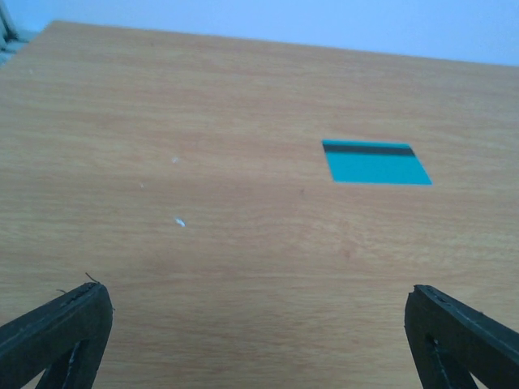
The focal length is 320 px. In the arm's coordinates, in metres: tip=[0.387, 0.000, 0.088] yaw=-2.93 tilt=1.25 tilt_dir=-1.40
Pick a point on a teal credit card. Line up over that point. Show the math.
Teal credit card: at (355, 162)
Spot straight below the gripper: (239, 380)
Offset right in the image ≈ 0.090 m
Offset up in the image ≈ 0.169 m
Image right, in the arm's axes = (cos(yaw), sin(yaw)) = (cos(-2.93), sin(-2.93)) = (-0.978, -0.210)
Image up, in the arm's axes = (-sin(yaw), cos(yaw)) = (0.210, -0.978)
Move = offset right · image right + offset up · image up = 0.090 · (-0.978, -0.210) + 0.169 · (0.210, -0.978) = (-0.053, -0.184) m
New position = tip + move = (0.387, 0.000) + (-0.053, -0.184) = (0.334, -0.184) m
Distance to move = √((-0.053)² + (-0.184)²) = 0.191 m
Lined up already (within 0.02 m)? 0.191 ≥ 0.02, so no
